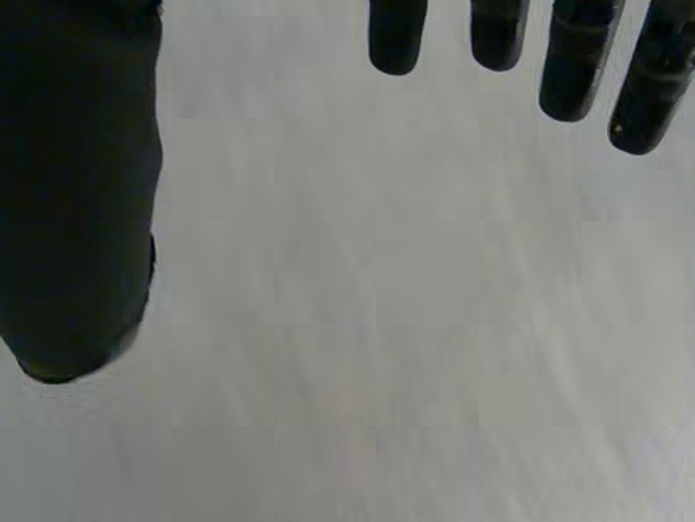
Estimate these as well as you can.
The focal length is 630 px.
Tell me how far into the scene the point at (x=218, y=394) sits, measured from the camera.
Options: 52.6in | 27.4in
27.4in
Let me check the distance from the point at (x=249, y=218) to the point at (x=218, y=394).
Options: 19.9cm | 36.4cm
19.9cm
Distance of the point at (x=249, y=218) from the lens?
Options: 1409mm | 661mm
661mm
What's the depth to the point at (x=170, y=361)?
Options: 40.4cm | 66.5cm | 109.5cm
66.5cm
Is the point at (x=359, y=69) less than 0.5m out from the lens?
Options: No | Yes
No
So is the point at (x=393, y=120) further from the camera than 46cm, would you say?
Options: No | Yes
Yes
